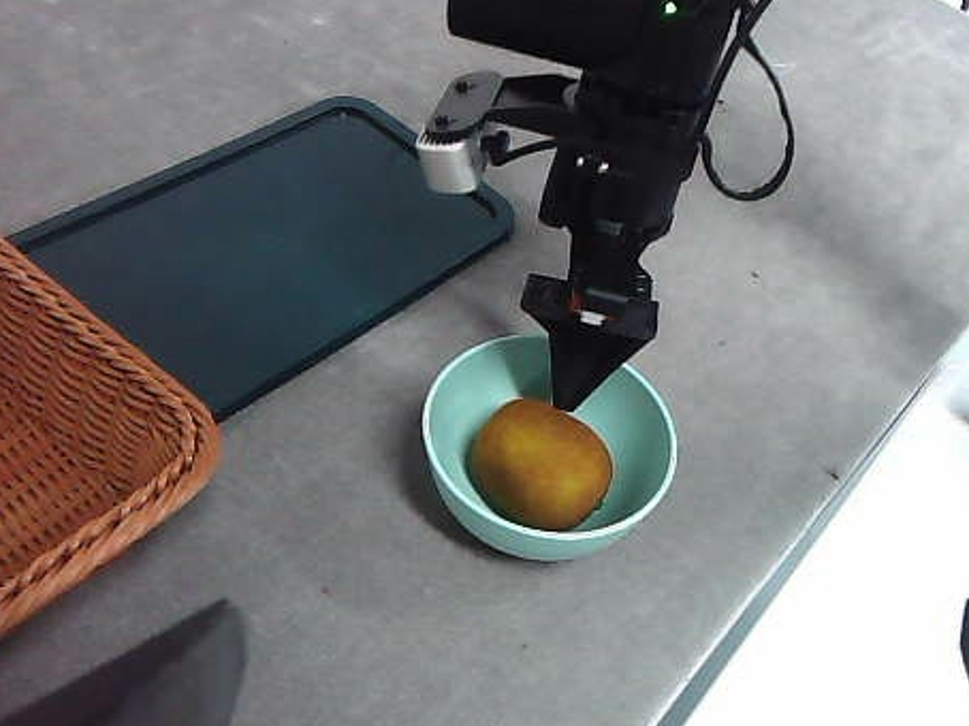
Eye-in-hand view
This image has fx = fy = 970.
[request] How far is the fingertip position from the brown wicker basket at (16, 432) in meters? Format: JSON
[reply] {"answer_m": 0.416}
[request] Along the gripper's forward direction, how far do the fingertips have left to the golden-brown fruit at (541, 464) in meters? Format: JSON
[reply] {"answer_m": 0.314}
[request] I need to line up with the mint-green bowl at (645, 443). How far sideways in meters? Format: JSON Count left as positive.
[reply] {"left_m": -0.018}
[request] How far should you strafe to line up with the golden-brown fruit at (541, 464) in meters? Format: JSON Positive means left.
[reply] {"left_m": 0.033}
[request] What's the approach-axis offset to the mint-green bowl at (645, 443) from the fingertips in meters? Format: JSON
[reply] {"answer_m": 0.349}
